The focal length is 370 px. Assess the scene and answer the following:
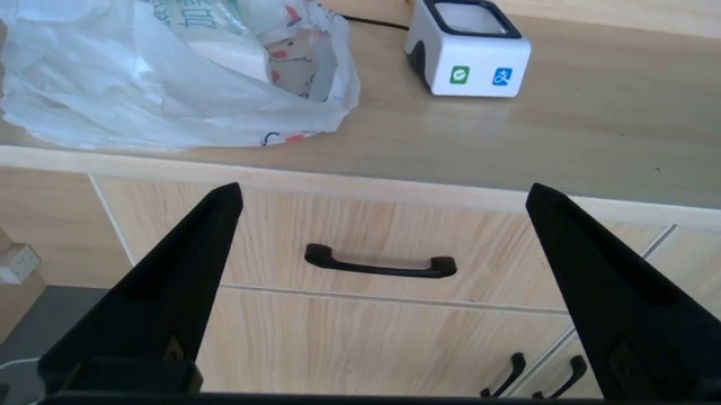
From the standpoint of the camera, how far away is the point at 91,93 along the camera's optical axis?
0.207 metres

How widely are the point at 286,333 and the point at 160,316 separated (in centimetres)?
30.6

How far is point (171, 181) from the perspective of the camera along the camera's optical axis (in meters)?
0.237

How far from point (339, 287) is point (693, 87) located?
476 mm

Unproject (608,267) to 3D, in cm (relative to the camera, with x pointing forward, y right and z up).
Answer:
(9.1, 5.9, -1.4)

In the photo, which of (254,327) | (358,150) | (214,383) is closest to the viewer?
(358,150)

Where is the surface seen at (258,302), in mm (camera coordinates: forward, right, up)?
(327, -93, -81)

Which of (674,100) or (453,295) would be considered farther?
(674,100)

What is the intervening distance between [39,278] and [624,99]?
146.4 cm

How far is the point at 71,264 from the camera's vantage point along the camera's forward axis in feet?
3.443

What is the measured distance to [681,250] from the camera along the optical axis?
0.931 ft

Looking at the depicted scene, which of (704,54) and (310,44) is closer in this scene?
(310,44)

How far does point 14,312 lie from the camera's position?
103.6 centimetres

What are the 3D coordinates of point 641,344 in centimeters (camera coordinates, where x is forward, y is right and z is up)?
(7.9, 5.8, -2.8)

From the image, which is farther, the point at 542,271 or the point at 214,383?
the point at 214,383

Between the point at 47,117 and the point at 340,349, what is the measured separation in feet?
1.005

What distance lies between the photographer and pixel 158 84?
222 mm

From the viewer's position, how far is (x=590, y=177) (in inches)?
11.18

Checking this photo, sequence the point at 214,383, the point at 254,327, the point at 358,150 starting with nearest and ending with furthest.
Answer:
the point at 358,150 < the point at 254,327 < the point at 214,383

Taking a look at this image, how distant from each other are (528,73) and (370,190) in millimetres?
289

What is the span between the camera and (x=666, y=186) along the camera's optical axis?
28.2 cm

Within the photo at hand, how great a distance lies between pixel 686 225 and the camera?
0.266 m
